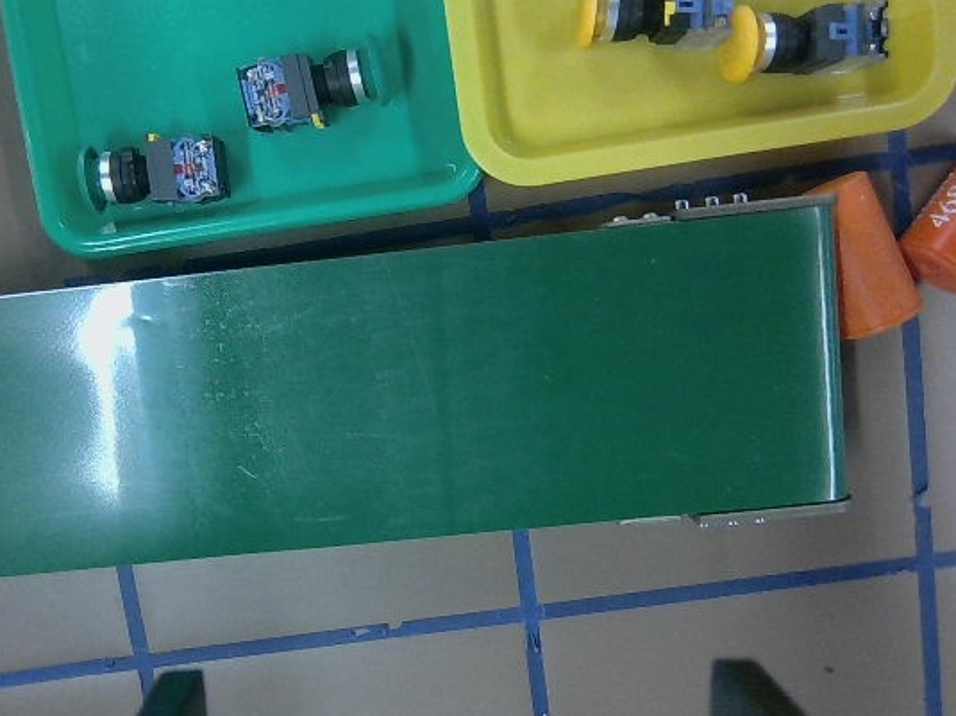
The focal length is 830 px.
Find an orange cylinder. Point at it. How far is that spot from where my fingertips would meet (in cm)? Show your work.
Where the fingertips would meet: pixel (452, 682), depth ≈ 16.0 cm
Orange cylinder: pixel (874, 277), depth ≈ 44.3 cm
Forward = object depth − fingertip depth = 44.3 − 16.0 = 28.3 cm
Right of the fingertips ≈ 24.6 cm
Down from the fingertips ≈ -11.5 cm
Straight-line distance = √(forward² + right² + down²) = √(28.3² + 24.6² + (-11.5)²) = 39.2 cm
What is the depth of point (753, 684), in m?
0.132
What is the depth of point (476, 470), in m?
0.428
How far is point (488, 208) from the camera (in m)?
0.482
